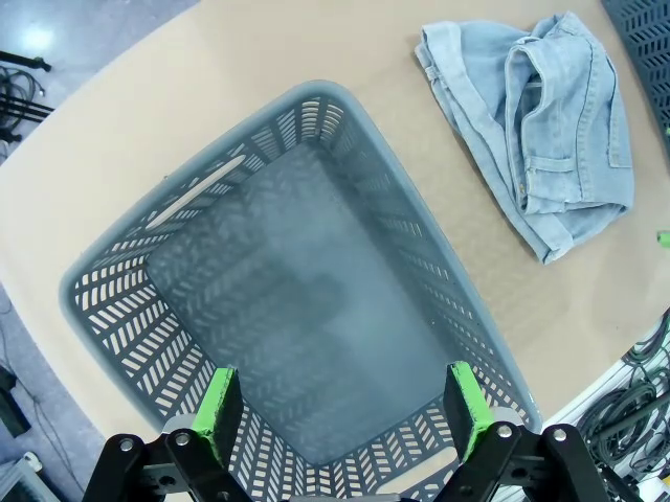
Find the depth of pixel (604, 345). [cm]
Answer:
~38.3 cm.
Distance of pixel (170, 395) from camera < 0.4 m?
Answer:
Yes.
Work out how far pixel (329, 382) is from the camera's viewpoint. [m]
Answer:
~0.352 m.
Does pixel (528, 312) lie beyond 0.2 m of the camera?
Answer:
Yes.
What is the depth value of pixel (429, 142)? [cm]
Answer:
~32.6 cm.
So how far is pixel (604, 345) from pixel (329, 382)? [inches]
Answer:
~13.7 in.
